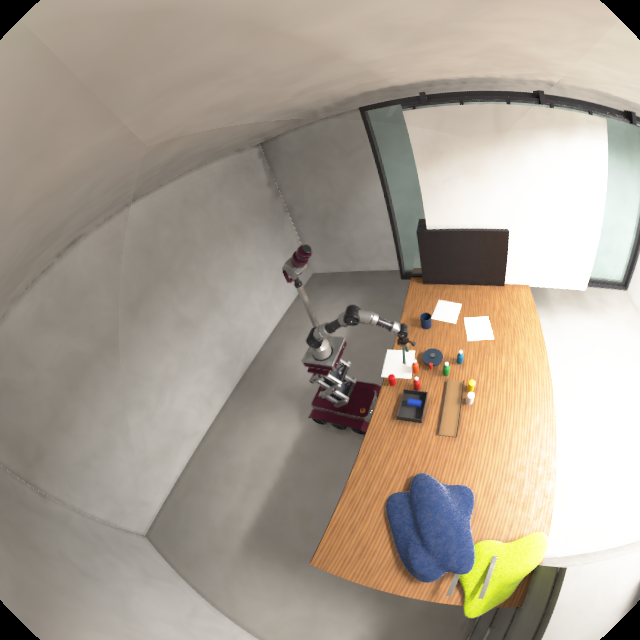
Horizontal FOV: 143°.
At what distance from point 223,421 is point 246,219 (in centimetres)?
282.3

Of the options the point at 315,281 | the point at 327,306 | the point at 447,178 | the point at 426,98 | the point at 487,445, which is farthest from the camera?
the point at 315,281

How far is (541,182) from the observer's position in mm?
1340

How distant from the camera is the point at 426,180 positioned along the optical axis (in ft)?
6.092

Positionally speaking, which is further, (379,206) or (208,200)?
(379,206)

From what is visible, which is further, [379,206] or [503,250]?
[379,206]

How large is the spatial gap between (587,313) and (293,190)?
4.925 metres

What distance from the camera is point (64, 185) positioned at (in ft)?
1.440

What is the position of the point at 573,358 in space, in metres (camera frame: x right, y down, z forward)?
(2.910, 0.442, 1.888)

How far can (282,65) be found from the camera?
515mm

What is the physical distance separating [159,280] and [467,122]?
3.256 meters

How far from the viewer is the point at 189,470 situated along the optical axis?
253.4 cm

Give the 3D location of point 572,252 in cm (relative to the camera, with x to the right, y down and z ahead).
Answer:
(241.5, -64.6, 153.6)

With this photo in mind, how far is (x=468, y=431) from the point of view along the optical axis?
4.456 ft

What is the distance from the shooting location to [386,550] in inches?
38.99

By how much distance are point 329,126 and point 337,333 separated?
9.819 feet

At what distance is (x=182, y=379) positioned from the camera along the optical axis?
8.754ft

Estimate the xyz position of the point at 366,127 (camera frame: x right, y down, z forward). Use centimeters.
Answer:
(40.5, -167.6, 176.8)

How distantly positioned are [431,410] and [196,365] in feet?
8.559

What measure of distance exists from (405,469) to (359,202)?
11.707ft

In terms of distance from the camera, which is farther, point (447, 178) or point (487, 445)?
point (447, 178)

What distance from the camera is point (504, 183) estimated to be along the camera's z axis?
5.037 ft

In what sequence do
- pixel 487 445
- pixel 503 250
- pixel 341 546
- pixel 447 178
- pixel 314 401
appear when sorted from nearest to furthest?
pixel 341 546 < pixel 487 445 < pixel 447 178 < pixel 503 250 < pixel 314 401
